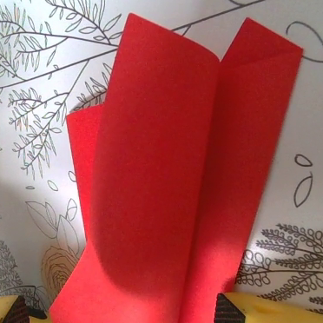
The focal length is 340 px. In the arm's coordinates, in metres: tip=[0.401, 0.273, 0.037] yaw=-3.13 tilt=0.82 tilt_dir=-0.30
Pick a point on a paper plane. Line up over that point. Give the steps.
Paper plane: at (176, 189)
Spot straight below the gripper: (136, 301)
Gap right in the picture: about 0.009 m
Gap up in the picture: about 0.034 m
Picture right, in the arm's axes = (cos(yaw), sin(yaw)) = (cos(-3.13), sin(-3.13)) = (-1.000, -0.012)
Picture up, in the arm's axes = (-sin(yaw), cos(yaw)) = (0.012, -1.000)
Move = gap right * picture right + gap up * picture up = 0.009 * (-1.000, -0.012) + 0.034 * (0.012, -1.000) = (-0.009, -0.034) m
New position = tip + move = (0.401, 0.273) + (-0.009, -0.034) = (0.392, 0.239) m
Length of the move = sqrt((-0.009)^2 + (-0.034)^2) = 0.035 m
Already lined up (within 0.02 m)? 0.035 >= 0.02, so no
